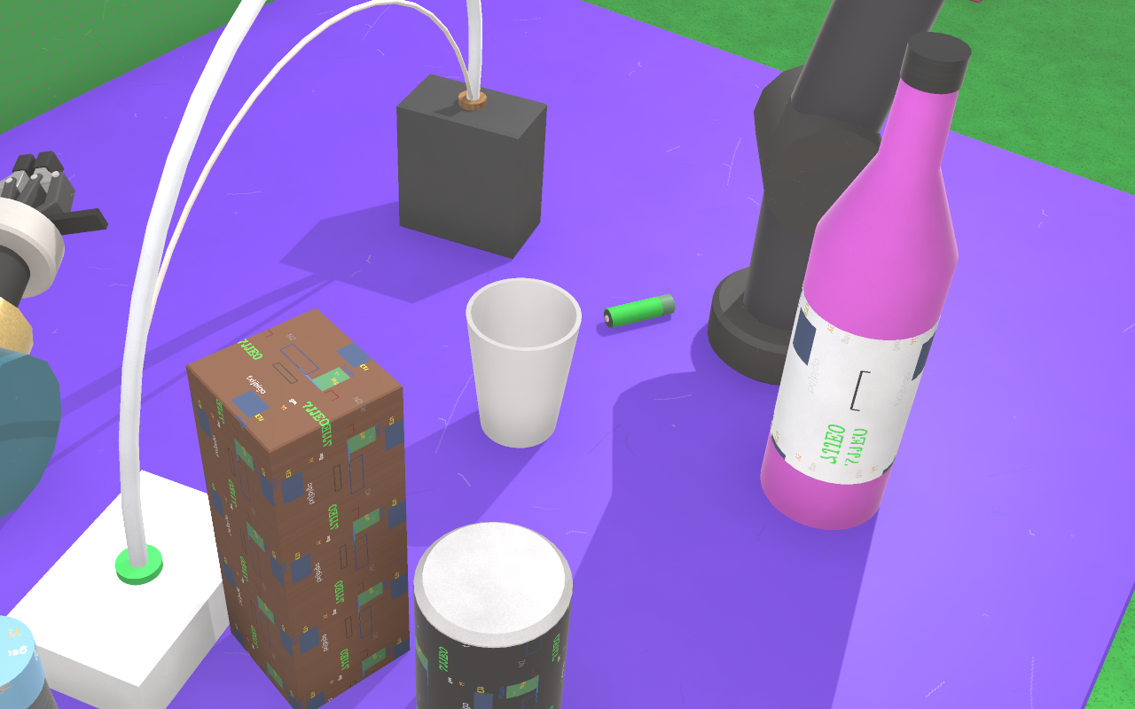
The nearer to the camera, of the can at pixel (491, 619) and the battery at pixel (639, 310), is the can.
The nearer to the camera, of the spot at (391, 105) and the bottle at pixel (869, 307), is the bottle at pixel (869, 307).
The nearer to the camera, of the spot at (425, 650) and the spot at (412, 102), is the spot at (425, 650).
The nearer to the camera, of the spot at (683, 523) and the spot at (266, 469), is the spot at (266, 469).
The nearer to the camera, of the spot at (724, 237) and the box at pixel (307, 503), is the box at pixel (307, 503).
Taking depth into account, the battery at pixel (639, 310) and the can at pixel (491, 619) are 0.37 m apart.
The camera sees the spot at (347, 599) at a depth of 0.64 m.
